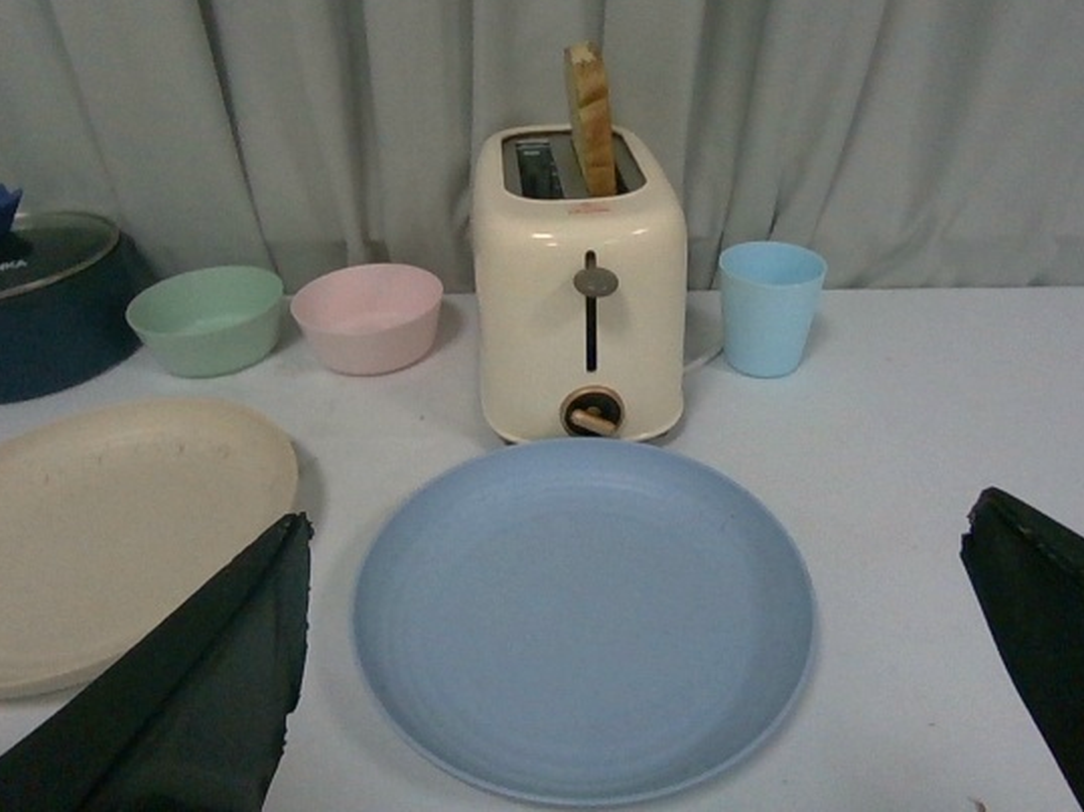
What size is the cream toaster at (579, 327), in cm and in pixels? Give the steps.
Actual span ≈ 18.1 cm
Edges: (579, 166), (579, 434)
Apparent span = 434 - 166 = 268 px
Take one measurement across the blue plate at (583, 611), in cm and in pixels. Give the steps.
Actual span ≈ 21.9 cm
Edges: (353, 622), (813, 622)
Apparent span = 813 - 353 = 460 px
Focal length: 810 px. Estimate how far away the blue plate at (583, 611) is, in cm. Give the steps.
Distance from the camera = focal length * actual span / apparent span = 810 * 21.9 / 460 = 38.6 cm
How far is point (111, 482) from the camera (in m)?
0.51
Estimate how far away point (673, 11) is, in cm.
56.8
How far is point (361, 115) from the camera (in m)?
0.64
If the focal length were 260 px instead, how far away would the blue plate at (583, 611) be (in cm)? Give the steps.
Distance from the camera = focal length * actual span / apparent span = 260 * 21.9 / 460 = 12.4 cm
